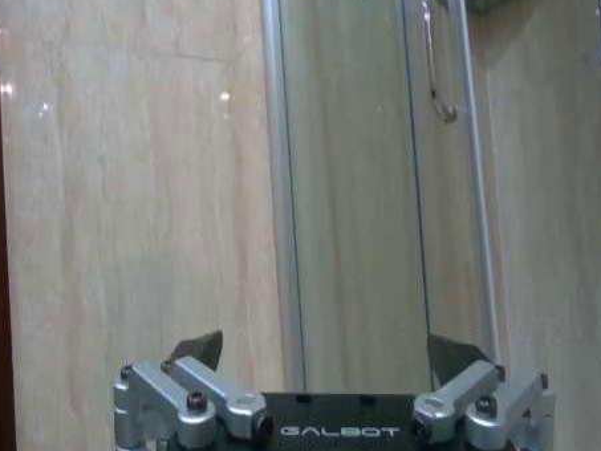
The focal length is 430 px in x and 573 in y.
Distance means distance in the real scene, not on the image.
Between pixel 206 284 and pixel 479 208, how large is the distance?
52.7 cm

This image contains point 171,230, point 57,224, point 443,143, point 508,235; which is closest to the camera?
point 443,143

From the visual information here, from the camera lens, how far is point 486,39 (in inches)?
56.01

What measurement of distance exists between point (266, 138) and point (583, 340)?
3.278ft

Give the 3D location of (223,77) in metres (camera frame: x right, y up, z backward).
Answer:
(-0.165, 0.238, -0.913)

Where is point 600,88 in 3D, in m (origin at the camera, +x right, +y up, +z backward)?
(0.823, 0.283, -1.158)

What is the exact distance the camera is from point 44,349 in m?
0.722

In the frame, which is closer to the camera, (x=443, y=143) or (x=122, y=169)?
(x=443, y=143)

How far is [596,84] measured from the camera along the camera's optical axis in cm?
116.6

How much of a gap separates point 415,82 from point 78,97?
584mm

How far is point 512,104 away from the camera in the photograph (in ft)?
4.476

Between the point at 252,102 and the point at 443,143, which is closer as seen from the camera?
the point at 443,143

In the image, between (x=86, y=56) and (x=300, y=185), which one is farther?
(x=300, y=185)

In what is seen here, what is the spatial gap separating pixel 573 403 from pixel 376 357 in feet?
2.788

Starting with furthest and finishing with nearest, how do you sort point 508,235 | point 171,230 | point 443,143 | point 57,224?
point 508,235
point 171,230
point 57,224
point 443,143

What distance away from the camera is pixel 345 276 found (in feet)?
2.688

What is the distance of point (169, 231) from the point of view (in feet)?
2.752

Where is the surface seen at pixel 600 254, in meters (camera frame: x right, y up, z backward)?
(0.828, -0.059, -1.179)

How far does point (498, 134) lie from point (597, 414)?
0.678m

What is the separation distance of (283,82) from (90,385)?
23.17 inches

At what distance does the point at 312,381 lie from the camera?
91.1 centimetres

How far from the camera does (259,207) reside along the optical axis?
3.097 feet

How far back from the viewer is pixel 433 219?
645 millimetres
